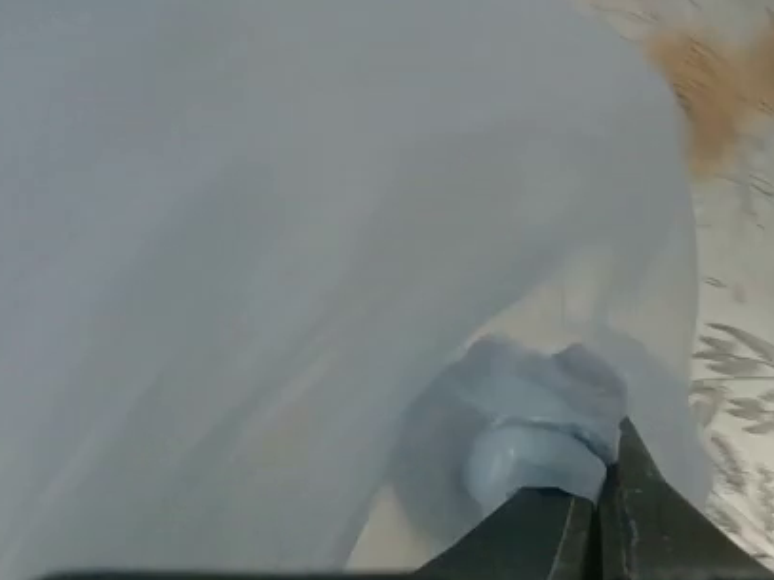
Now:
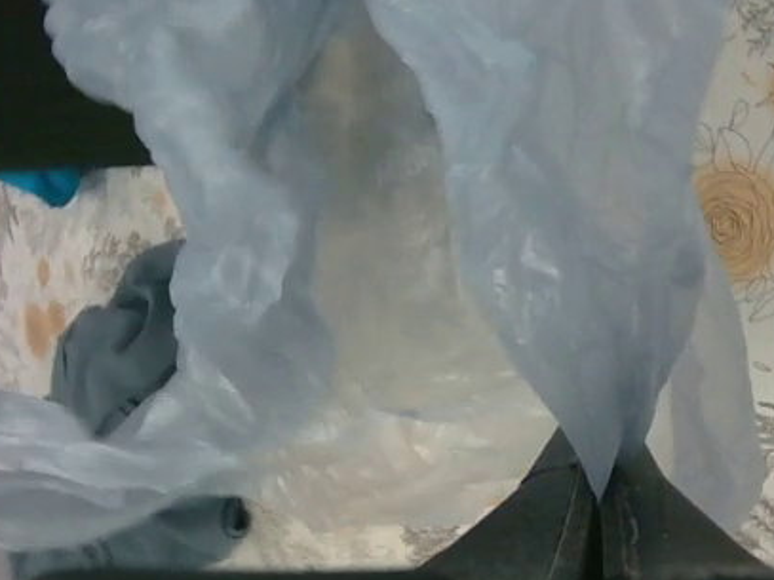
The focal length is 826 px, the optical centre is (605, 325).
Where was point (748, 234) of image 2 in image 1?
[700, 123]
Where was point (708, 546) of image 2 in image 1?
on the gripper
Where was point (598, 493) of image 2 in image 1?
on the gripper
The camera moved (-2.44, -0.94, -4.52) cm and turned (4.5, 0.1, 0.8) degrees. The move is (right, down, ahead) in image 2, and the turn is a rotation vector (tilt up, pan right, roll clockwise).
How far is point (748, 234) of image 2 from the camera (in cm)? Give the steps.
Same point in image 1: (700, 123)
Lens distortion: small
With the camera's turn undone = (700, 123) rotated by (-4.5, -0.1, -0.8) degrees = (695, 189)
Parallax in x = 695 - 748 = -53 px
Pixels from centre = 695 - 605 = 90 px
Depth = (focal length * move right - pixels from centre * move ahead) / parallax = (826 * (-2.44) - 90 * (-4.52)) / (-53) = (-2015.44 - (-406.8)) / (-53) = -1608.64 / (-53) = 30.4 cm
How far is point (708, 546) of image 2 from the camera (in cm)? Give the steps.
Same point in image 1: it moves with the camera, so can't triangulate
Depth ≈ 8.4 cm
